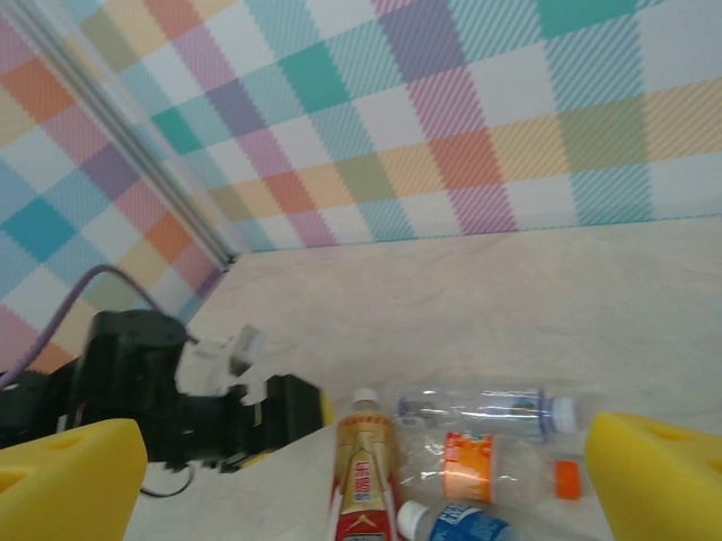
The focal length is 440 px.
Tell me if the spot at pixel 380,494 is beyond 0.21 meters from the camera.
Yes

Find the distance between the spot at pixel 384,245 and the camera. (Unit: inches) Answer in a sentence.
Measured from the camera, the spot at pixel 384,245 is 31.2 inches away.

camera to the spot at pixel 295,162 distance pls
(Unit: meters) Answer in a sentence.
The camera sees the spot at pixel 295,162 at a depth of 0.775 meters.

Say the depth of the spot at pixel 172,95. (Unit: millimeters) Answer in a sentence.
In this image, the depth of the spot at pixel 172,95 is roughly 777 millimeters.

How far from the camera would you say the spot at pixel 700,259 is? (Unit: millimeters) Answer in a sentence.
The camera is separated from the spot at pixel 700,259 by 493 millimeters.

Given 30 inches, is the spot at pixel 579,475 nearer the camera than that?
Yes

